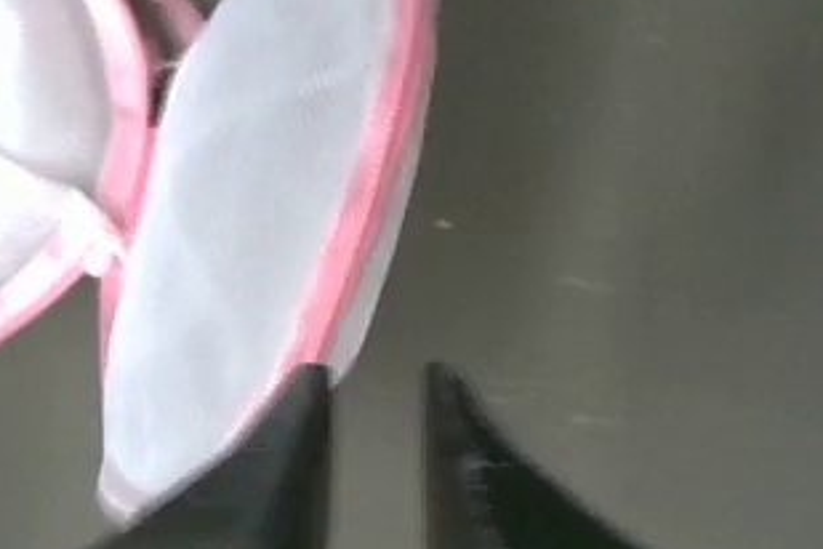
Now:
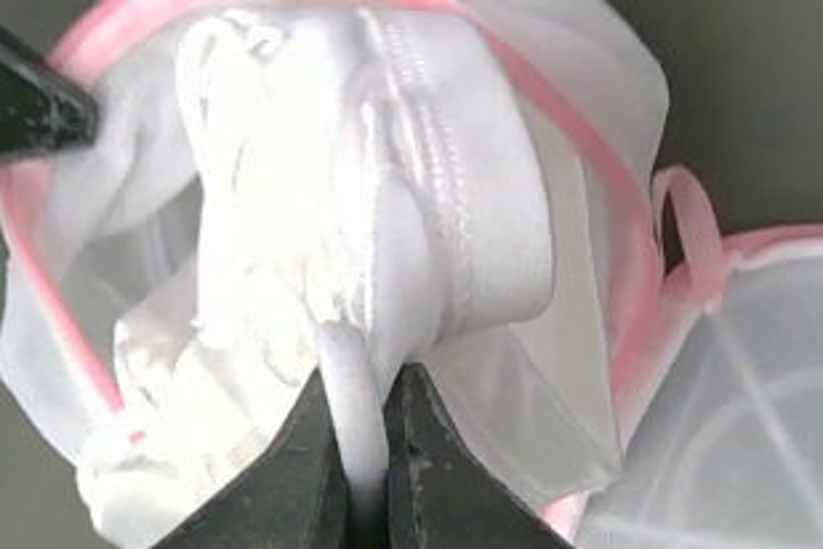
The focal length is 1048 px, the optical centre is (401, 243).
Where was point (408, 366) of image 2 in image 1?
moved
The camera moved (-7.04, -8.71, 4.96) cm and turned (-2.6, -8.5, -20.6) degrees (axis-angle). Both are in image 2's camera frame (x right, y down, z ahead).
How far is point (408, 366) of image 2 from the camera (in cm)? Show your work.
In image 1: it moved, so can't triangulate
Depth ~ 14.0 cm
